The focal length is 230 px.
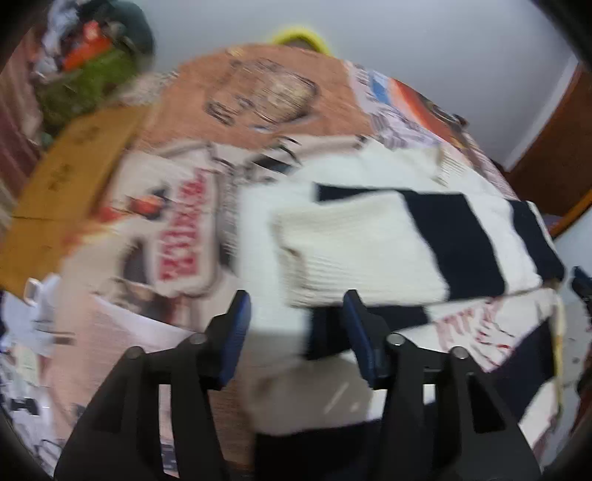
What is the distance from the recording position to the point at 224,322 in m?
0.089

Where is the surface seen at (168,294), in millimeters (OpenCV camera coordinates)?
(-103, 44, 158)

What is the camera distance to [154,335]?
14.0 cm

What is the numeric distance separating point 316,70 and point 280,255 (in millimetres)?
482

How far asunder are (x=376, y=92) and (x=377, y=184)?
37.0 centimetres

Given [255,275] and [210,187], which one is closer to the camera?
[255,275]

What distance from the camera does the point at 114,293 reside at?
14.3cm

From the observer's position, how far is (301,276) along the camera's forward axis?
0.149 meters

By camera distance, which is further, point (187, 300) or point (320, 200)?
point (320, 200)

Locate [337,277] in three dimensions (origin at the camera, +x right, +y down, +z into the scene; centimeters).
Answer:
(2.6, 2.4, 14.3)

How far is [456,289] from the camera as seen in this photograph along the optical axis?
0.493 feet

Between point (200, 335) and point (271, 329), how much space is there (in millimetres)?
54

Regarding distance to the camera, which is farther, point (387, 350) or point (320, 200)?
point (320, 200)

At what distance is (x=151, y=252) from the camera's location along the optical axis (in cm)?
17.5

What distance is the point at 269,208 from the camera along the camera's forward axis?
0.594ft

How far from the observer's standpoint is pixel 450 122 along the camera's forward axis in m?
0.444

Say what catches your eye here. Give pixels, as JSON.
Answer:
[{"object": "cardboard box", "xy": [63, 192]}]

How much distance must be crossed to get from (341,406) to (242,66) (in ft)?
1.837
